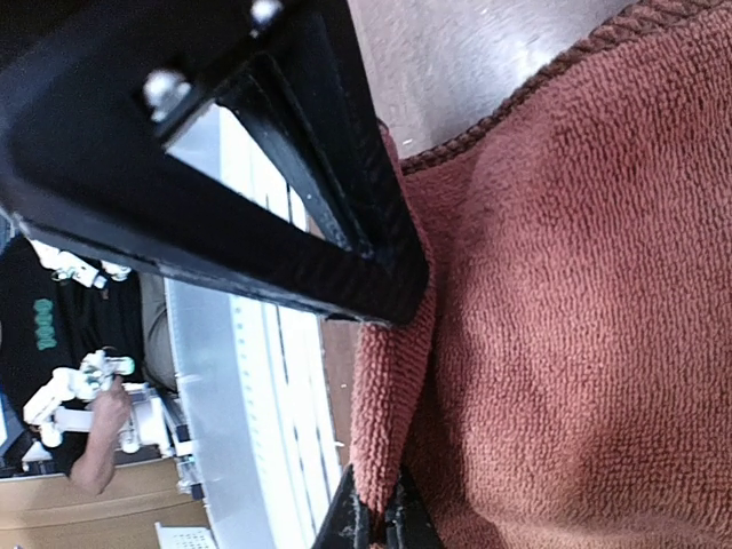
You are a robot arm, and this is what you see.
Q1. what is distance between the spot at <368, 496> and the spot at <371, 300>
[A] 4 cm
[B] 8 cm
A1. A

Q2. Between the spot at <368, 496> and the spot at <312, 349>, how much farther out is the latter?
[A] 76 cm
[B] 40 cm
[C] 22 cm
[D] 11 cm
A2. D

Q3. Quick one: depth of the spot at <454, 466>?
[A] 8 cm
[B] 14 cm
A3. A

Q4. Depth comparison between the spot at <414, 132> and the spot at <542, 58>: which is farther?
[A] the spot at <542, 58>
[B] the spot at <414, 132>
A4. B

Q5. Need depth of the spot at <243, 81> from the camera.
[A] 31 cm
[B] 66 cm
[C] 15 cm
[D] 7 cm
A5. D

